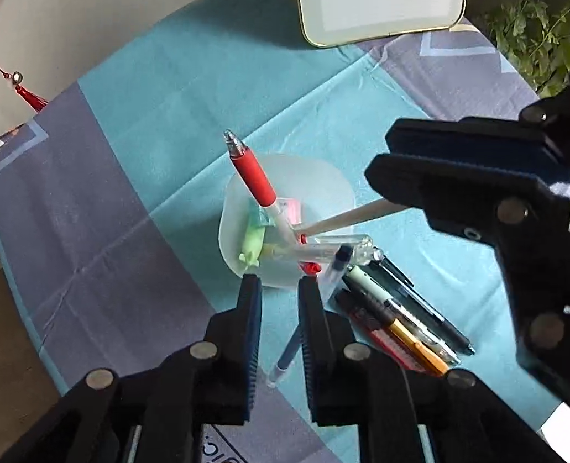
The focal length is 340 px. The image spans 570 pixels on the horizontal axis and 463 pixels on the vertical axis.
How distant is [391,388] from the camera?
6.8 cm

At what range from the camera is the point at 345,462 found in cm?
23.6

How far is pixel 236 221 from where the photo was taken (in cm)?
17.9

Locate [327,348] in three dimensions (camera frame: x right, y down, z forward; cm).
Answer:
(1.1, 3.1, 8.6)

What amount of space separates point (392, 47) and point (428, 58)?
4.0 centimetres

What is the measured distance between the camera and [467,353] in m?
0.25

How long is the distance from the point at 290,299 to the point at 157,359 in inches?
4.80

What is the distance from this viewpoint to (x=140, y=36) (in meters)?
0.31

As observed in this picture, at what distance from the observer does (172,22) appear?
0.31 metres

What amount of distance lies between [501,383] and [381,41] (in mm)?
354

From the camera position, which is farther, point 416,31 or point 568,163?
point 416,31

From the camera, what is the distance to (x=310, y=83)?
28.9cm

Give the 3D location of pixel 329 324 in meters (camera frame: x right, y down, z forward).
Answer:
(0.013, 0.028, 0.098)

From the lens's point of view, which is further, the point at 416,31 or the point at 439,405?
the point at 416,31

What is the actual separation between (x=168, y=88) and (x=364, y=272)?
0.801 feet

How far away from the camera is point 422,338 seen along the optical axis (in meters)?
0.25

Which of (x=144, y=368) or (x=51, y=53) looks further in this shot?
(x=51, y=53)

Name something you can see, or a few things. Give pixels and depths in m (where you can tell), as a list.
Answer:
- blue pen [288,353]
- red pen [251,177]: 0.169 m
- white pen [349,219]
- translucent cup [324,184]: 0.183 m
